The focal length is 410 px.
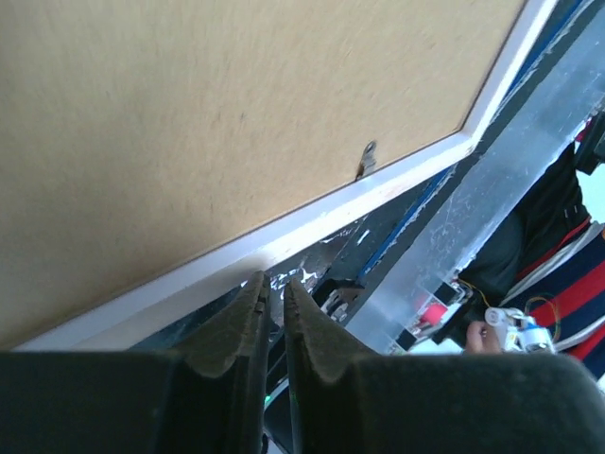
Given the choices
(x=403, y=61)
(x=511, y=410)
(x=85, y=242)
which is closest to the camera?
(x=511, y=410)

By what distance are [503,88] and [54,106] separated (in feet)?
0.771

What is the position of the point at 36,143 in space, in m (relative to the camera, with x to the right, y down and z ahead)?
(-0.050, -0.016, 0.074)

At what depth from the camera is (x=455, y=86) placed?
202 millimetres

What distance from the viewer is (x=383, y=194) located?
0.202 metres

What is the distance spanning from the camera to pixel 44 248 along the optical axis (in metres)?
0.090

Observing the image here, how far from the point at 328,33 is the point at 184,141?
0.051 metres

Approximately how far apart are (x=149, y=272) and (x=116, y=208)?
31mm

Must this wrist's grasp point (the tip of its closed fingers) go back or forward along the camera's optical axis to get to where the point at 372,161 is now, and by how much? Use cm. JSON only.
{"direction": "forward", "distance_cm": 3.6}

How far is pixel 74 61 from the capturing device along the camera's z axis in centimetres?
7.0

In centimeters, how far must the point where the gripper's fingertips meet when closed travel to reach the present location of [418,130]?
10.5

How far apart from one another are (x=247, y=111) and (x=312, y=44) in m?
0.026

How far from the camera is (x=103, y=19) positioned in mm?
70

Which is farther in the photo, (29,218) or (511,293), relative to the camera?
(511,293)

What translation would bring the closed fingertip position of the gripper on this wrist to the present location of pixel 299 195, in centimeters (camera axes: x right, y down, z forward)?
(0.9, -3.1, 0.7)

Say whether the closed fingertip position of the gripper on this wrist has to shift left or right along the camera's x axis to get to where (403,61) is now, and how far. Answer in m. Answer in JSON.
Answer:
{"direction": "right", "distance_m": 0.047}

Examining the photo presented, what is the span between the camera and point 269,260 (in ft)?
0.500

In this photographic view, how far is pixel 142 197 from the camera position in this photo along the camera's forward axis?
0.333 feet

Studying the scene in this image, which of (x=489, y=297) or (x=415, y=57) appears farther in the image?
(x=489, y=297)

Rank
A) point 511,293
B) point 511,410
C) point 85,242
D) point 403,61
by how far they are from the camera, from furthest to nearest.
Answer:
point 511,293 > point 403,61 > point 85,242 > point 511,410

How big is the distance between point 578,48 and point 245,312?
1.304ft

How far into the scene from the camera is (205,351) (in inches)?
3.03

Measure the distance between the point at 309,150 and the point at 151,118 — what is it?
2.52 inches

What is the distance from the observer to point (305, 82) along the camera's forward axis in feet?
0.392

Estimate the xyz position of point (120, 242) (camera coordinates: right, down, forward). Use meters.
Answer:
(-0.048, 0.004, 0.106)

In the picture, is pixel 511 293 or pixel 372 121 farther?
pixel 511 293

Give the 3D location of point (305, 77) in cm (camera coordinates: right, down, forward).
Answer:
(0.1, -4.3, 11.8)
